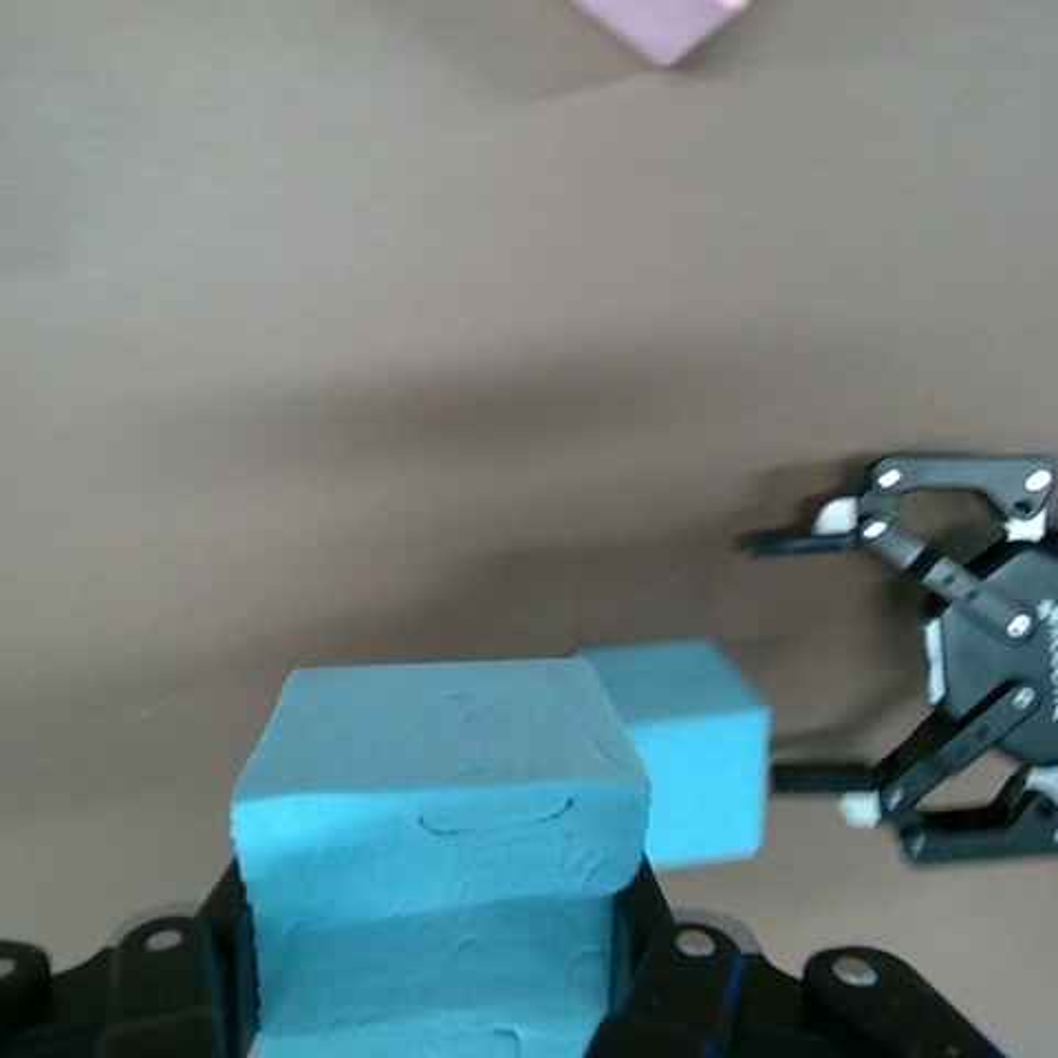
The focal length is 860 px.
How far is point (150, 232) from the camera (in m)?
0.279
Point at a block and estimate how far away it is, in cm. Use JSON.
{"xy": [697, 721], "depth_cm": 28.7}
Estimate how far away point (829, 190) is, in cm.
31.2
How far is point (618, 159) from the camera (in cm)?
29.7
